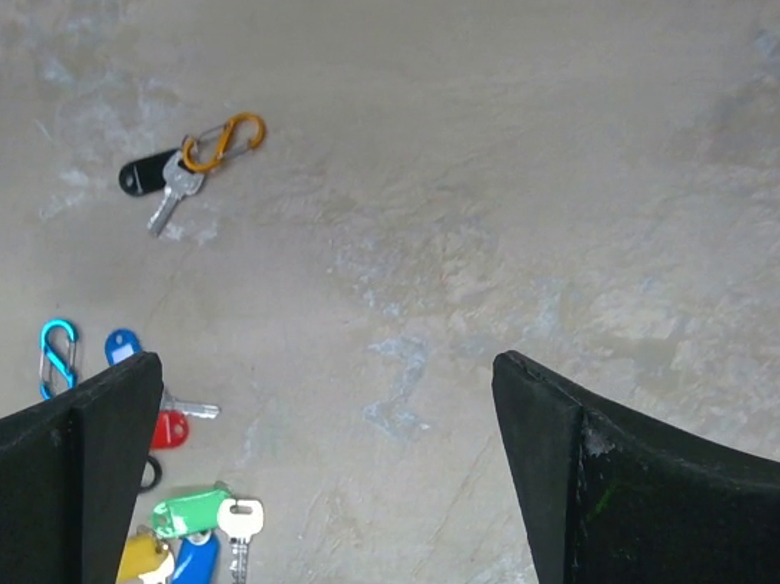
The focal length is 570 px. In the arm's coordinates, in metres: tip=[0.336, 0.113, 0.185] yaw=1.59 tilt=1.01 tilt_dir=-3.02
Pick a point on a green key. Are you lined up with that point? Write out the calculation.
Green key: at (188, 510)
Going straight down, the gripper lands at: (381, 365)
Error right in the picture ~ -0.111 m
Error up in the picture ~ -0.082 m
Picture right, in the arm's axes = (cos(yaw), sin(yaw)) = (cos(1.59), sin(1.59)) = (-0.019, 1.000)
Picture up, in the arm's axes = (-sin(yaw), cos(yaw)) = (-1.000, -0.019)
Move = error right * picture right + error up * picture up = -0.111 * (-0.019, 1.000) + (-0.082) * (-1.000, -0.019) = (0.084, -0.109) m
New position = tip + move = (0.336, 0.113) + (0.084, -0.109) = (0.420, 0.004) m
Length of the move = sqrt(0.084**2 + (-0.109)**2) = 0.138 m
Lined up (within 0.02 m)? 0.138 >= 0.02, so no
